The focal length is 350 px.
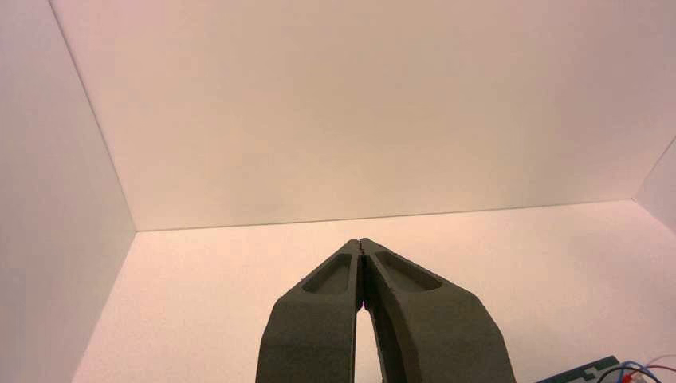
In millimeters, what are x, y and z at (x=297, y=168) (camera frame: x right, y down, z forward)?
(-72, -44, 633)

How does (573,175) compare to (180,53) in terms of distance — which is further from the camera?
(573,175)

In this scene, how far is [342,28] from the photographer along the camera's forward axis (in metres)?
0.499

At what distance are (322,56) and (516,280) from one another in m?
0.508

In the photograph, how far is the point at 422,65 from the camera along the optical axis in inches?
21.64

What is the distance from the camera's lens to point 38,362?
39.6cm

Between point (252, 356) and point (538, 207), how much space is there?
0.688 meters

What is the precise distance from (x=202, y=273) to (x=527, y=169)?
670 mm

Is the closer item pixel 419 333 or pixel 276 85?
pixel 419 333

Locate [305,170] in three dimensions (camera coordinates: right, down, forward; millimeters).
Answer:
(-58, -42, 637)

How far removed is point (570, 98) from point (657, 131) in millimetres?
257

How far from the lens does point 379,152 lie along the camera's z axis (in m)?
0.637

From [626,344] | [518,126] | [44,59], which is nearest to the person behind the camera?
[44,59]

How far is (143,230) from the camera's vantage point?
2.171 feet

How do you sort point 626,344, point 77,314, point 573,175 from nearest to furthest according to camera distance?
point 77,314 < point 626,344 < point 573,175

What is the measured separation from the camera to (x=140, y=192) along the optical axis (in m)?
0.612

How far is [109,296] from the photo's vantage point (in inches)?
21.52

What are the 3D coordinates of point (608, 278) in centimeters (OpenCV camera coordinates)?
(50.2, 15.7, 63.1)

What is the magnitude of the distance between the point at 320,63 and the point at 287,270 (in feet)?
1.140

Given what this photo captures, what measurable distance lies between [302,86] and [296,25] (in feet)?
0.290

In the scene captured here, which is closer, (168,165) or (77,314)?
(77,314)

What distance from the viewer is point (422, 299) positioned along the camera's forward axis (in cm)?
8.4

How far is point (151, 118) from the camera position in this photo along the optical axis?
0.537m
